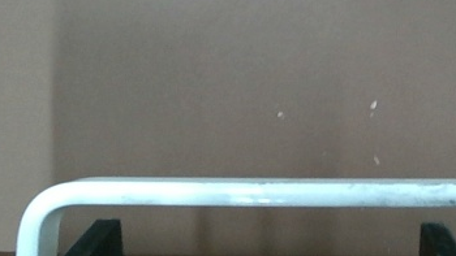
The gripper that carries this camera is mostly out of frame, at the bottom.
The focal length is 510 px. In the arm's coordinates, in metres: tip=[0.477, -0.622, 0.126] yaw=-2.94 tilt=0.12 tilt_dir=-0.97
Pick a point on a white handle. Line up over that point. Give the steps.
White handle: at (170, 192)
Where the gripper would land: (296, 169)
Offset right in the picture ≈ -0.031 m
Offset up in the picture ≈ 0.021 m (measured parallel to the ground, though from here the point appears below the landing spot)
Picture right, in the arm's axes = (cos(yaw), sin(yaw)) = (cos(-2.94), sin(-2.94)) = (-0.980, -0.200)
Picture up, in the arm's axes = (-sin(yaw), cos(yaw)) = (0.200, -0.980)
Move = offset right × picture right + offset up × picture up = -0.031 × (-0.980, -0.200) + 0.021 × (0.200, -0.980) = (0.035, -0.014) m
Target = tip + move = (0.477, -0.622) + (0.035, -0.014) = (0.512, -0.636) m
Length of the move = √(0.035² + (-0.014)²) = 0.038 m
Lined up already (within 0.02 m)? 0.038 ≥ 0.02, so no
